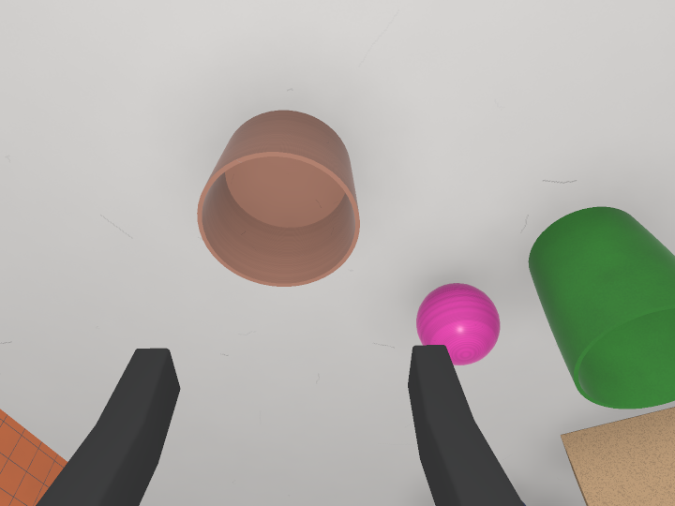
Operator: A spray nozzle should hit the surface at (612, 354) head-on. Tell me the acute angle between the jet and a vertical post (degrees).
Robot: around 88 deg
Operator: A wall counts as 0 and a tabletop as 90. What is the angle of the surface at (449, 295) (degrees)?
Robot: around 1 deg
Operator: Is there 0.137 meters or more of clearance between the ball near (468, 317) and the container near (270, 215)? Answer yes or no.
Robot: no
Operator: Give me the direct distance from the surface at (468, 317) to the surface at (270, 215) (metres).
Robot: around 0.108 meters
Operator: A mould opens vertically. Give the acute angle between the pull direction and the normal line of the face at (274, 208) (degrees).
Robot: around 0 deg
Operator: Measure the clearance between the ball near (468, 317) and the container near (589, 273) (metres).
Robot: around 0.021 meters
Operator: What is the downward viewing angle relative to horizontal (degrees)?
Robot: around 53 deg
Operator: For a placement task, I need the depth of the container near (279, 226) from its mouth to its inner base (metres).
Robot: around 0.040 meters
